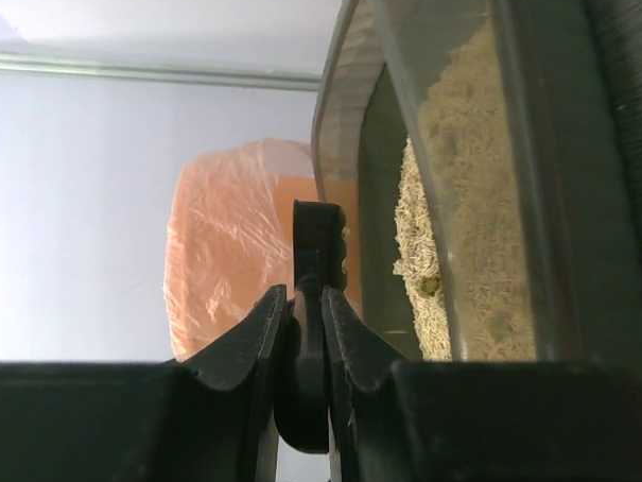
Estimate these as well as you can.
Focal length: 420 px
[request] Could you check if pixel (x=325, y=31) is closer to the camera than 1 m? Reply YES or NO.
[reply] YES
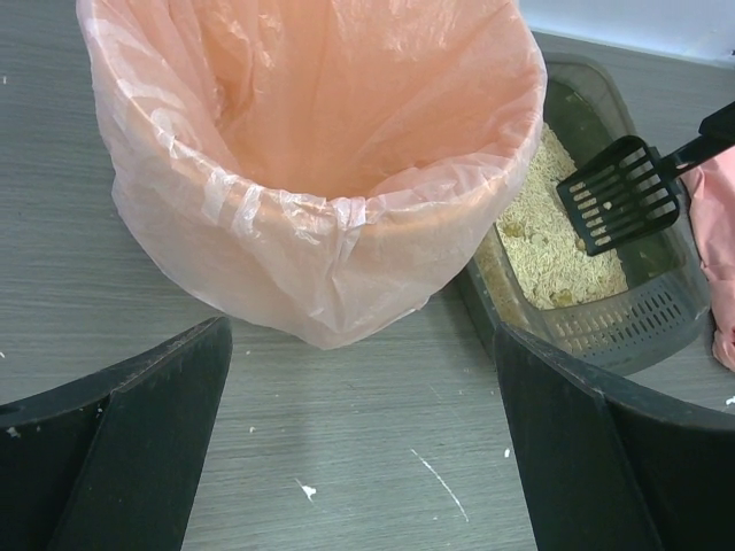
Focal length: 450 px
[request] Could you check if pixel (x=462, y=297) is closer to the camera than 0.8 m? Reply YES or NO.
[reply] YES
